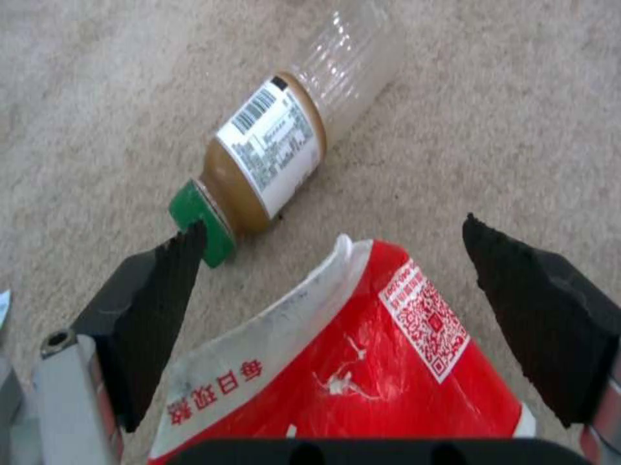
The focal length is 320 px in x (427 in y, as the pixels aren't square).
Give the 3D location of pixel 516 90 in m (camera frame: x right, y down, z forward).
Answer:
(0.138, -0.072, 0.209)

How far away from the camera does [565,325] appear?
0.255 feet

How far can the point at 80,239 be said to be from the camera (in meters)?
0.247

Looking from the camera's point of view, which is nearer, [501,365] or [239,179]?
[501,365]

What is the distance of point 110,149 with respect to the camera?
0.288 metres

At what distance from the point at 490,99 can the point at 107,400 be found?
0.781 ft

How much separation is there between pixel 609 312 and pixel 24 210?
38.4 cm

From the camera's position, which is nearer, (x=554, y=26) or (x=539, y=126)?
(x=539, y=126)

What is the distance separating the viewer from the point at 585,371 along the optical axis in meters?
0.073

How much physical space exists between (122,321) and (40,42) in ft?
1.682

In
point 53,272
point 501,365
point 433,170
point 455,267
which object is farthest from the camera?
point 53,272

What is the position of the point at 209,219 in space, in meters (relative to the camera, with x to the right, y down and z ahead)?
(-0.056, -0.006, 0.176)

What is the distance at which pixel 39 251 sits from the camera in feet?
0.825

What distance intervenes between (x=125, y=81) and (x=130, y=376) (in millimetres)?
334

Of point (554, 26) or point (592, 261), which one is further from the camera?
point (554, 26)

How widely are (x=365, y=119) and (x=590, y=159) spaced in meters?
0.133

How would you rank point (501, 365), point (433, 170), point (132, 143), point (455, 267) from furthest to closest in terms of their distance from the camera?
point (132, 143) → point (433, 170) → point (455, 267) → point (501, 365)

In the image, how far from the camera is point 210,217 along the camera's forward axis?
0.577 ft

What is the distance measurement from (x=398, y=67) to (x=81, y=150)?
29.2cm

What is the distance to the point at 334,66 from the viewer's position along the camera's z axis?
0.197m

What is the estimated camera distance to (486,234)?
0.110 meters

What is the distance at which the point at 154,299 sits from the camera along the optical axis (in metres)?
0.089

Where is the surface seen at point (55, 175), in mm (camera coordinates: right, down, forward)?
(-235, -40, 289)
